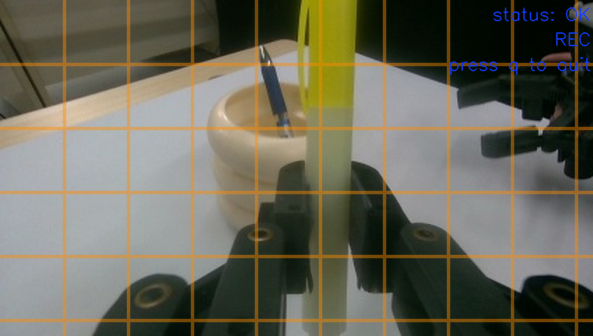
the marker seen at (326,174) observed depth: 0.086 metres.
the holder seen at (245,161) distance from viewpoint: 0.191 metres.
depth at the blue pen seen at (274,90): 0.236 metres.
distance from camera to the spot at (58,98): 1.553 metres.
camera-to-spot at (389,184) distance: 0.315 metres.
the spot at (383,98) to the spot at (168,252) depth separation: 0.226 metres.
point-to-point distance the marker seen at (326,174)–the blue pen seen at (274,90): 0.165 metres.
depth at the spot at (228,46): 1.704 metres.
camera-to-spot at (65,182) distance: 0.276 metres.
